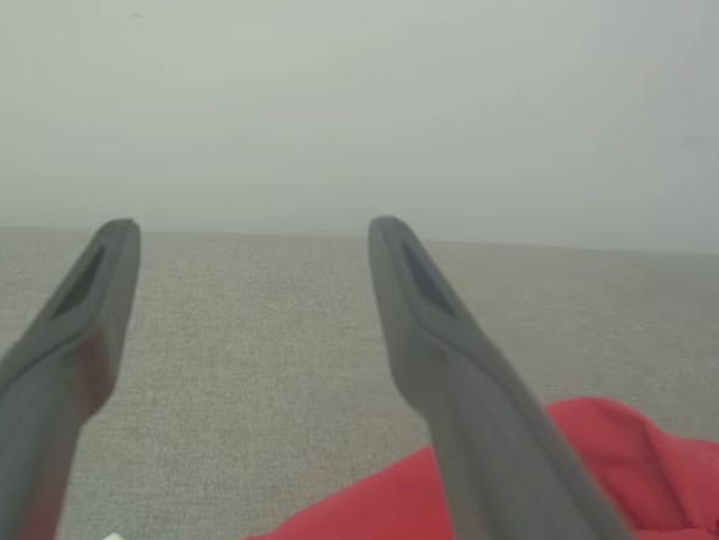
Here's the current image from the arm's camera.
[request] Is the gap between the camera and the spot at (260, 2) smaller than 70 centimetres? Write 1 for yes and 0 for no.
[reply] 1
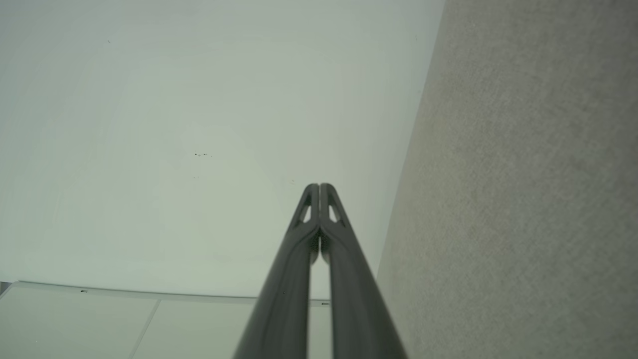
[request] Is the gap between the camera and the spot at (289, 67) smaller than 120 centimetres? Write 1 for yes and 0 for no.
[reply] 1
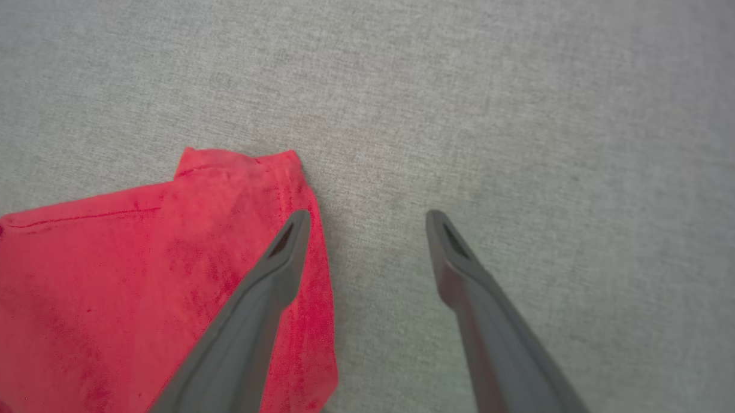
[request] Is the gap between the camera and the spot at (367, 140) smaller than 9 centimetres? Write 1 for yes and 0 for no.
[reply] 0
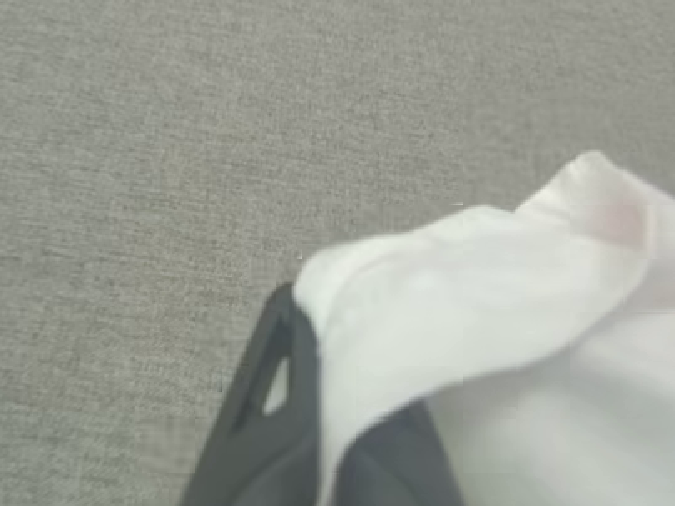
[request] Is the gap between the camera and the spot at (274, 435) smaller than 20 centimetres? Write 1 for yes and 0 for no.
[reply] 1
